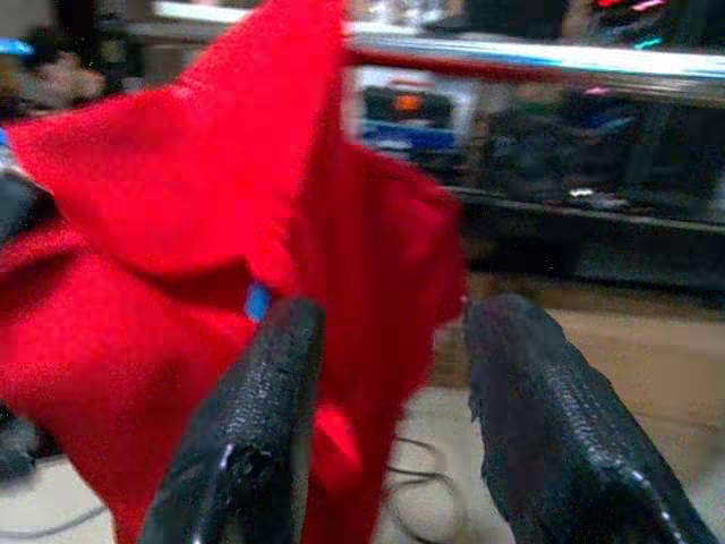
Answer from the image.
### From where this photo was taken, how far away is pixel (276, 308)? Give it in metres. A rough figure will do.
Estimated at 0.09 metres.

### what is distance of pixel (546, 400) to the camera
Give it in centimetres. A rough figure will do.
I'd estimate 6 centimetres.

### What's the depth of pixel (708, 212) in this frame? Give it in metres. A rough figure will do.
Maybe 0.83 metres.

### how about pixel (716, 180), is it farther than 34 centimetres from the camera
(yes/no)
yes

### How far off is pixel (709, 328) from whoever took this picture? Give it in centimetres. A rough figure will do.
That's 91 centimetres.

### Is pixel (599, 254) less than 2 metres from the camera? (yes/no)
yes

